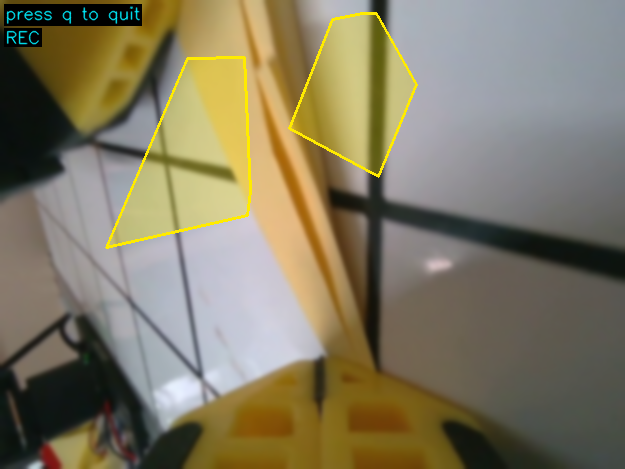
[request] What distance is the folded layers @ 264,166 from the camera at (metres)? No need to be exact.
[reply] 0.09 m.
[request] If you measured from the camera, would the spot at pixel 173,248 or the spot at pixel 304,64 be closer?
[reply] The spot at pixel 304,64.
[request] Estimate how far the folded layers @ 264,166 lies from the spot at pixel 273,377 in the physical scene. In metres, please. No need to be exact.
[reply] 0.05 m.
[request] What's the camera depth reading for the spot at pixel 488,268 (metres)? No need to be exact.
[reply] 0.06 m.
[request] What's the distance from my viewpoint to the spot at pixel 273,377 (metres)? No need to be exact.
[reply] 0.08 m.
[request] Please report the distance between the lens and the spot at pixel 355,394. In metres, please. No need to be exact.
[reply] 0.07 m.
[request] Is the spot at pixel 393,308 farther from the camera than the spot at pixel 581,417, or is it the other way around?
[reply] The spot at pixel 393,308.
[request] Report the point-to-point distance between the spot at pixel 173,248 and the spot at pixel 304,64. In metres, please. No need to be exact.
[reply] 0.11 m.
